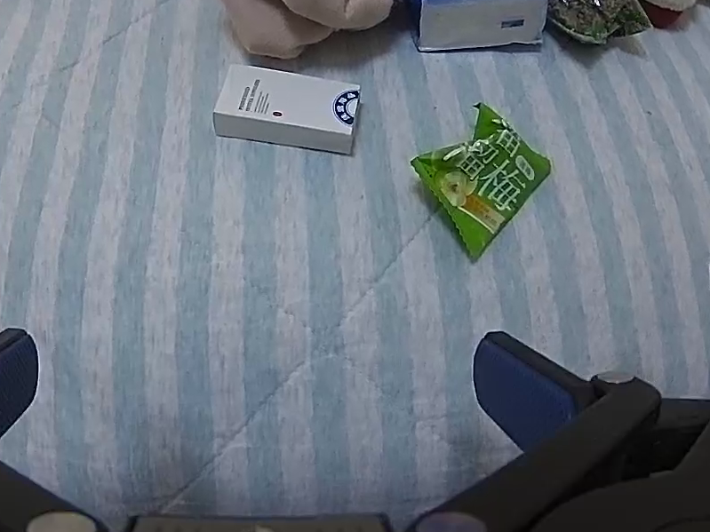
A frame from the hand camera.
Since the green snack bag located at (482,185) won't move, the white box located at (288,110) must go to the right in the image to meet it.
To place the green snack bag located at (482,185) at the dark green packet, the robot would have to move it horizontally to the right in the image.
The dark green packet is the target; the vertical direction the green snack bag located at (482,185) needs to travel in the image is up.
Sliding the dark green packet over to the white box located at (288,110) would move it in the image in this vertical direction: down.
